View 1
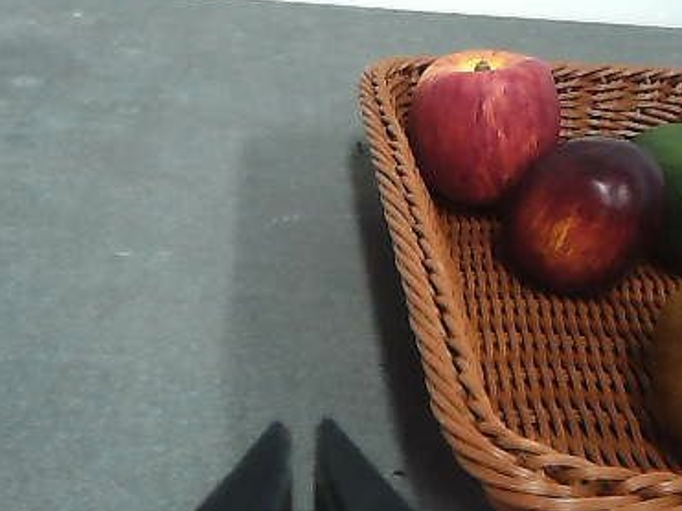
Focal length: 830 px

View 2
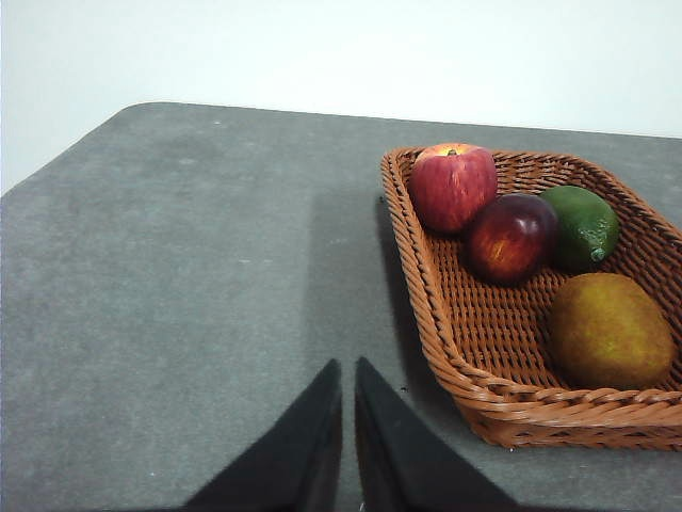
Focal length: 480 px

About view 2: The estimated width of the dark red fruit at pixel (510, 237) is 68 millimetres.
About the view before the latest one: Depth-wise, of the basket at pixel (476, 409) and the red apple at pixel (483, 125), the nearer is the basket.
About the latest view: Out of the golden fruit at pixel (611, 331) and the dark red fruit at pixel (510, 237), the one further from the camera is the dark red fruit.
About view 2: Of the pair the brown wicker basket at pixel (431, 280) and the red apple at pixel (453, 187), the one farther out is the red apple.
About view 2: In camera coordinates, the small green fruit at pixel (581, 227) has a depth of 343 millimetres.
